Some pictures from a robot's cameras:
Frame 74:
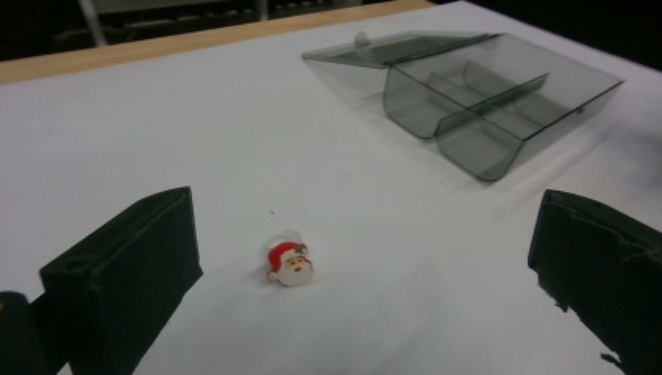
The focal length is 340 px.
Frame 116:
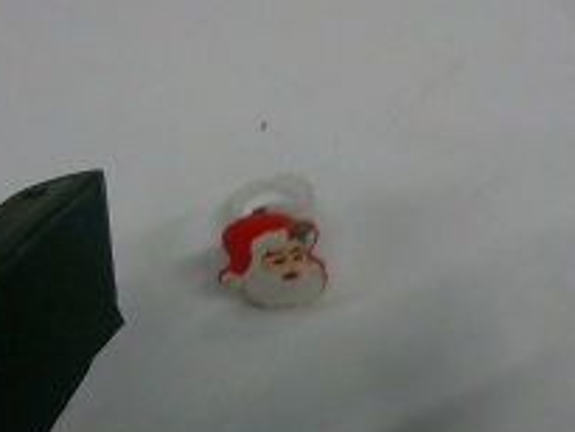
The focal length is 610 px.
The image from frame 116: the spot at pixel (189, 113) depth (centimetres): 17.0
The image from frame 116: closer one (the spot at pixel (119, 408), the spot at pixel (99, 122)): spot at pixel (119, 408)
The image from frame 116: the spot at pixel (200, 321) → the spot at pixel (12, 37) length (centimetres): 10.7
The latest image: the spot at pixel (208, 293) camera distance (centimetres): 14.3
